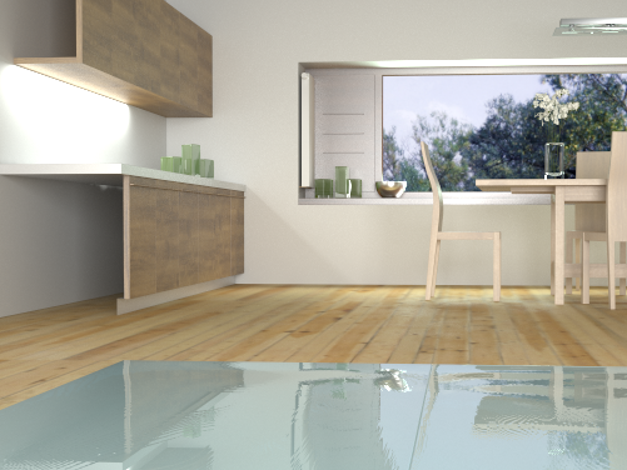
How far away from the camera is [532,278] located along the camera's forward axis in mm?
8698

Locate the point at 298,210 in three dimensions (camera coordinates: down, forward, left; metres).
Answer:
(-0.20, 8.94, 0.12)

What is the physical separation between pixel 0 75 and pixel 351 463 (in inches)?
164

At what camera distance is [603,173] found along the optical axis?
314 inches

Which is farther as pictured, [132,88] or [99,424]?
[132,88]

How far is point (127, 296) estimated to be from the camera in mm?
5944

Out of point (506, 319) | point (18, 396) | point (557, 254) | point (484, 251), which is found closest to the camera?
point (18, 396)

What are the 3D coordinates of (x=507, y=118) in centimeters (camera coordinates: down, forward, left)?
(-97, 913, -160)

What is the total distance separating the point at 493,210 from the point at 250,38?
2.39 meters

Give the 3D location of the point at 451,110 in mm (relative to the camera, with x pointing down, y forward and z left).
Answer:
(-1034, 9191, -1145)

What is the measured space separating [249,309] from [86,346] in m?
1.97

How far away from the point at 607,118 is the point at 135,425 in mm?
7060

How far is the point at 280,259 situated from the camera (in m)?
8.96

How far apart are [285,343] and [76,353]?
0.85m

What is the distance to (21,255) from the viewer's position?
6.13 metres

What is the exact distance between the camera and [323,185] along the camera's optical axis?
8999 mm

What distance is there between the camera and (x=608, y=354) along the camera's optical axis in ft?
13.6

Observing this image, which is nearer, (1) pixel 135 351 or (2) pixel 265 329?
(1) pixel 135 351

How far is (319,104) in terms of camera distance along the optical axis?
9.28m

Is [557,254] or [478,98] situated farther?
[478,98]

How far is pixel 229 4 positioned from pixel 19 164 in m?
3.62

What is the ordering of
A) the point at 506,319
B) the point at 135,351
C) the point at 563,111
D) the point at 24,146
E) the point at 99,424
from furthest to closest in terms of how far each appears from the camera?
the point at 563,111 → the point at 24,146 → the point at 506,319 → the point at 135,351 → the point at 99,424

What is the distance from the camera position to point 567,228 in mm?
8655
